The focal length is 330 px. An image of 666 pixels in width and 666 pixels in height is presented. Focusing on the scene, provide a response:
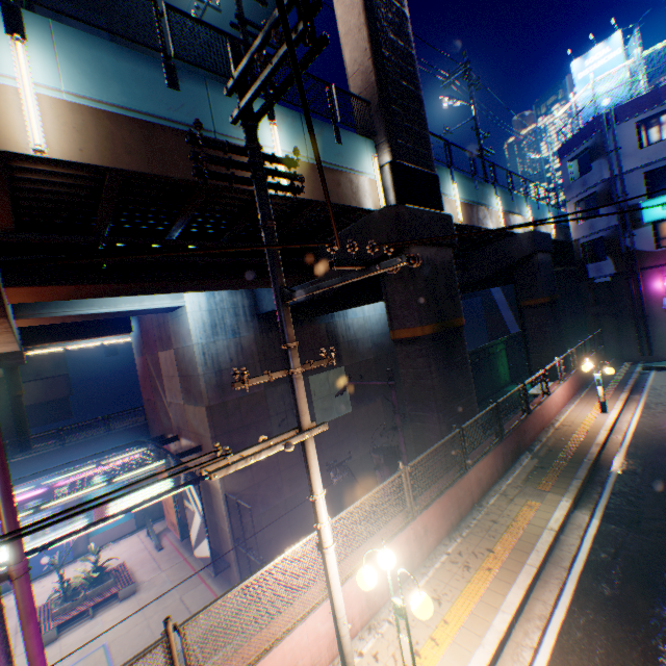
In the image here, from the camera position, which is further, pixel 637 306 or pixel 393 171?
pixel 637 306

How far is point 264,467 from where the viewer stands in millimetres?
17328

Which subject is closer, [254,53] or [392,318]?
[254,53]

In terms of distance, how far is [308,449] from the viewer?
195 inches

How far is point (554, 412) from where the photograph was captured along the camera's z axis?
14.6m

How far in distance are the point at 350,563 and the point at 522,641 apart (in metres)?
3.09

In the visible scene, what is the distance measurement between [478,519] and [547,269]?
18.8m

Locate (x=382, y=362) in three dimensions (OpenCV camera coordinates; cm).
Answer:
(363, 218, 2444)

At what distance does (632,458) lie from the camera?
10617mm

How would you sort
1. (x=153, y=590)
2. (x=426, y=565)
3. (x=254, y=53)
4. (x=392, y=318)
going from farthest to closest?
(x=153, y=590)
(x=392, y=318)
(x=426, y=565)
(x=254, y=53)

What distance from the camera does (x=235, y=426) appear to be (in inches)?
651

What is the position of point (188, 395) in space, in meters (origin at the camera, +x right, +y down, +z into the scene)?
(-7.45, 3.25, 17.20)

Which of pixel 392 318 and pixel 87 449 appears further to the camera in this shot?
pixel 87 449

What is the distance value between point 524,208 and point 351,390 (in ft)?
54.9

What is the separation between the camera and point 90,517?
21.6 m

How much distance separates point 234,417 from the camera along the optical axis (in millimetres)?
16547

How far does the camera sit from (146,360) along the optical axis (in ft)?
73.9

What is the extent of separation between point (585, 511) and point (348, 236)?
35.6 feet

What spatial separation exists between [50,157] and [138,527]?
25891mm

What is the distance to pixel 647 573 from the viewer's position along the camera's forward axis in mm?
6477

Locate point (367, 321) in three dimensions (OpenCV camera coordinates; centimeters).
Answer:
(250, -86, 2386)

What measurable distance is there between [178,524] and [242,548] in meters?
6.26

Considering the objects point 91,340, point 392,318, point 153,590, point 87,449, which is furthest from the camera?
point 91,340
